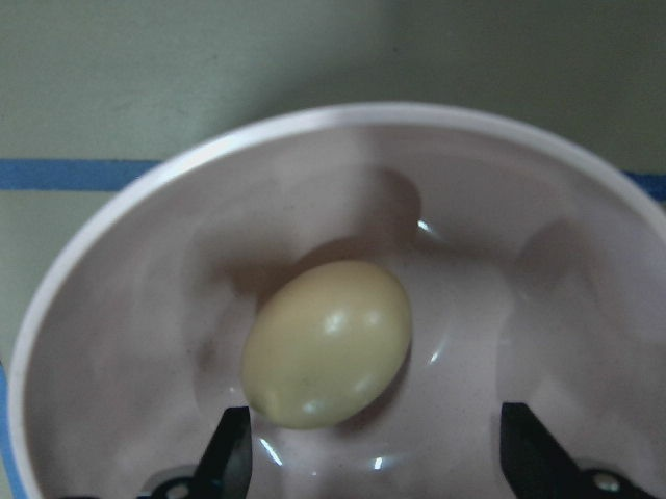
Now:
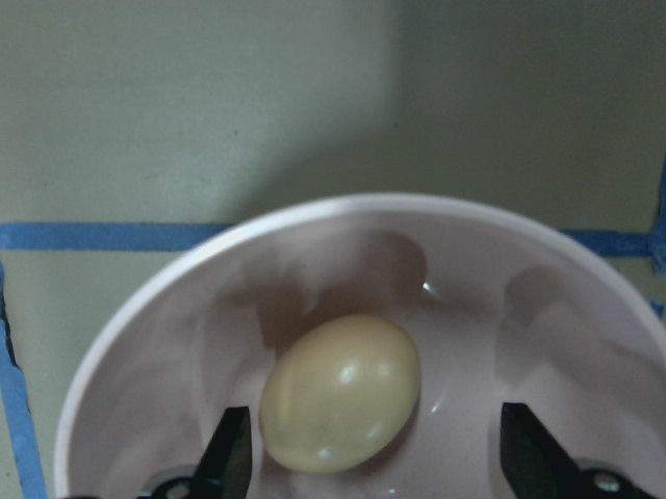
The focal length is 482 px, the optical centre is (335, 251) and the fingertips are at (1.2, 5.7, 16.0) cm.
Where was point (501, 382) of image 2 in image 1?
[505, 335]
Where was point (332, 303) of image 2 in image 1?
[323, 248]
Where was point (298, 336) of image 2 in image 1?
[283, 285]
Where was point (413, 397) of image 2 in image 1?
[404, 347]
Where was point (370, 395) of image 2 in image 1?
[357, 347]
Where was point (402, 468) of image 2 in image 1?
[393, 420]
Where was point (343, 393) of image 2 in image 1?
[328, 345]
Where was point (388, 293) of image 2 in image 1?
[384, 238]
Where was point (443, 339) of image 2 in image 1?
[443, 288]
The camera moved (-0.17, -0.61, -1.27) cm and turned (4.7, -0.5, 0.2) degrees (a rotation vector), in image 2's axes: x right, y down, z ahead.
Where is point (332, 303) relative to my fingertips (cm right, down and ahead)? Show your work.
Same point in image 1: (323, 248)
Lens distortion: small
With the camera's turn undone = (323, 248) rotated by (-4.7, 0.5, -0.2) degrees = (327, 288)
Disparity in y = 288 − 303 = -15 px
Pixels from centre = 288 − 251 = 37 px
Depth = (focal length × move down − pixels from centre × move ahead) ÷ disparity = (482 × (-0.61) − 37 × (-1.27)) ÷ (-15) = (-294.02 − (-46.99)) ÷ (-15) = -247.03 ÷ (-15) = 16.5 cm
Right of the camera = (x − centre x) × depth ÷ focal length = (332 − 335) × 16.5 ÷ 482 = -0.1 cm
Down from the camera = (y − centre y) × depth ÷ focal length = (303 − 251) × 16.5 ÷ 482 = 1.8 cm
From the fingertips = (right, down, depth) − fingertips = (-0.1, 1.8, 16.5) − (1.2, 5.7, 16.0) = (-1.3, -3.9, 0.5) cm
Between the fingers? no
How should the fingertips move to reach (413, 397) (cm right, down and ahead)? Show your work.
Same point in image 1: (404, 347)
Lens distortion: small
With the camera's turn undone = (404, 347) rotated by (-4.7, 0.5, -0.2) degrees = (410, 389)
Disparity in y = 389 − 397 = -8 px, too small to triangulate
Depth by eye ≈ 15.1 cm
Right of the camera = (x − centre x) × depth ÷ focal length = (413 − 335) × 15.1 ÷ 482 = 2.4 cm
Down from the camera = (y − centre y) × depth ÷ focal length = (397 − 251) × 15.1 ÷ 482 = 4.6 cm
From the fingertips = (right, down, depth) − fingertips = (2.4, 4.6, 15.1) − (1.2, 5.7, 16.0) = (1.2, -1.1, -0.9) cm
Between the fingers? maybe
